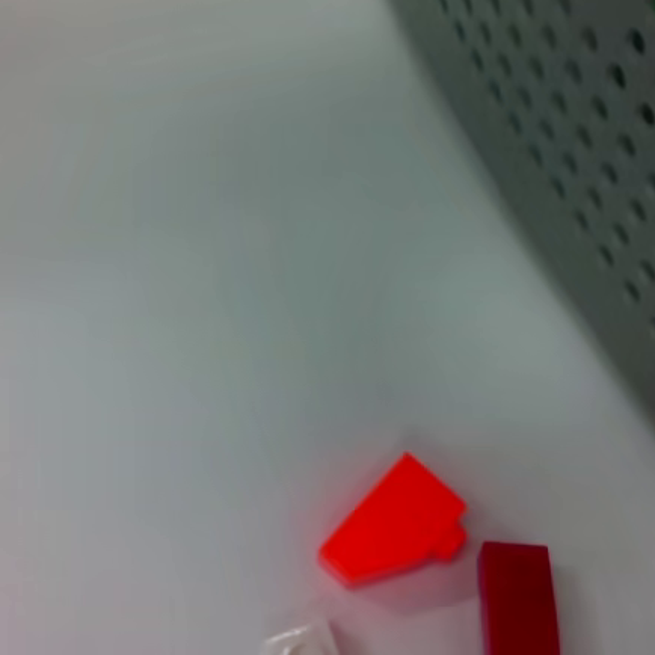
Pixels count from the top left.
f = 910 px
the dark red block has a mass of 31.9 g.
Input: 40 mm wide hole, the bright red block located at [394, 541] pass or not
(yes/no)
Output: Yes
Input: What is the longest measurement of the bright red block located at [394, 541] (millimeters)? Roughly is fine.
Output: 33 mm
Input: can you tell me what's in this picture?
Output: a bright red piece and a dark red block sit on a pale surface, with a grey panel full of holes at the top right and a bit of something clear or whitish at the bottom edge.
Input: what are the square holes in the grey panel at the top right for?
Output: the holes in that panel are round rather than square, and the photo doesn't show what they're for.
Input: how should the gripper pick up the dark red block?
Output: grip its two long sides gently
Input: Based on this photo, what's the distance between the bright red block located at [394, 541] and the dark red block located at [516, 604] (millimeters)? Roughly is fine.
Output: 31 mm
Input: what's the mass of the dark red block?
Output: the dark red block has a mass of 31.9 g.
